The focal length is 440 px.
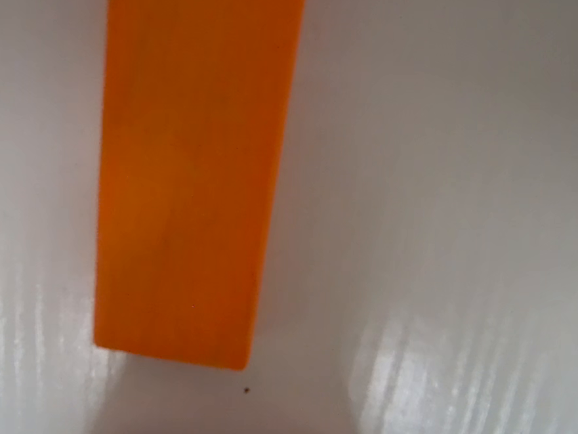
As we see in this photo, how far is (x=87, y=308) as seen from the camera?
0.086 m

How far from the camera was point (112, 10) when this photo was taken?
6.9cm

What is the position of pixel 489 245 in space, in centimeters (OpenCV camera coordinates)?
(3.8, 0.6, 9.6)

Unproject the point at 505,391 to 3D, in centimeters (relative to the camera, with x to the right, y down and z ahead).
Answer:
(4.5, 3.6, 10.1)

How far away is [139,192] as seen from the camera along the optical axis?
73 millimetres

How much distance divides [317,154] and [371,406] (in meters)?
0.052

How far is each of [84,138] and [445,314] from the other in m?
0.080

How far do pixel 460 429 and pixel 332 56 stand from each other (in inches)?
3.08

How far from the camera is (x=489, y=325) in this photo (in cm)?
9.8

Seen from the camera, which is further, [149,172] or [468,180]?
[468,180]

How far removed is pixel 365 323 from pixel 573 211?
4.3cm

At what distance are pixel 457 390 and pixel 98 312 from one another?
77mm

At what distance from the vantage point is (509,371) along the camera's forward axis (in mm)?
100

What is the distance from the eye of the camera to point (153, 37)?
0.071 m

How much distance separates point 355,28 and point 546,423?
0.286ft

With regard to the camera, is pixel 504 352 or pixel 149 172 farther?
pixel 504 352

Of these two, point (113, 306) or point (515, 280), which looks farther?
point (515, 280)

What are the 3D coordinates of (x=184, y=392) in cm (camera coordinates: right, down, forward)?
(-2.3, 3.6, 9.1)

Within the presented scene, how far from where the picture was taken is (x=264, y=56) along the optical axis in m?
0.074

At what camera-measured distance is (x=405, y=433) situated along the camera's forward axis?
10.0 cm

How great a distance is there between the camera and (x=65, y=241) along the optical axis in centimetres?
8.3
